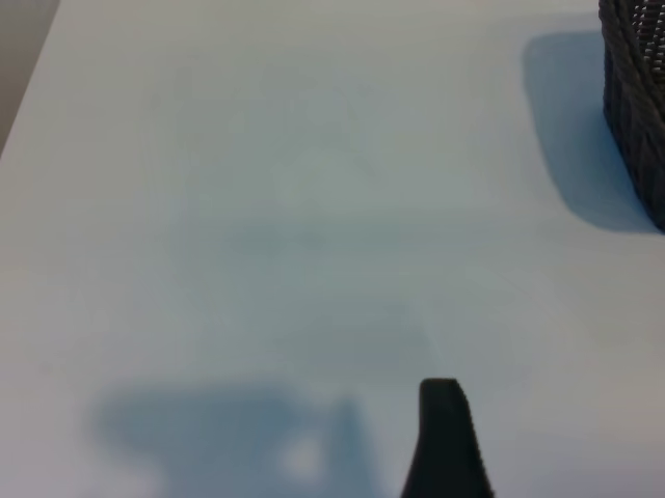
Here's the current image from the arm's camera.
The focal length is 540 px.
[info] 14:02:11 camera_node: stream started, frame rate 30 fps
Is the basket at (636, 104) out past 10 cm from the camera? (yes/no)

Yes.

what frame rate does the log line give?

30 fps

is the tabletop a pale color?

yes, it's a pale whitish-grey.

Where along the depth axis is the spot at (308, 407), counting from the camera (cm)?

24.0 cm.

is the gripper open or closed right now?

i can't tell, since only one dark finger-like piece shows at the bottom edge.

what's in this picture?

a mostly bare, pale surface with soft shadows, part of a dark woven basket at the upper right, and a black finger-like piece poking in from the bottom.

